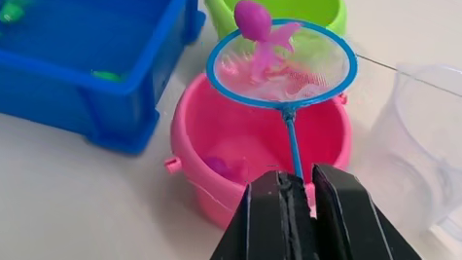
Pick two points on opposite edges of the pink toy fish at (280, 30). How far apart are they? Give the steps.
Physical size ≈ 2.9 cm
Endpoints: (250, 40), (299, 25)
Apparent size = √((299 − 250)² + (40 − 25)²) = 51 px
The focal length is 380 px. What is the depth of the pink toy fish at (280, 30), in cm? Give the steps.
Distance = focal length × physical size ÷ apparent size = 380 × 2.9 ÷ 51 = 21.6 cm
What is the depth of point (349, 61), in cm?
19.6
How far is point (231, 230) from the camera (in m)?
0.069
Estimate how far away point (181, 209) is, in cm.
27.5
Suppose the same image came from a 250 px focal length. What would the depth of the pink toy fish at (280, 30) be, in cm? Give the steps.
Distance = focal length × physical size ÷ apparent size = 250 × 2.9 ÷ 51 = 14.2 cm
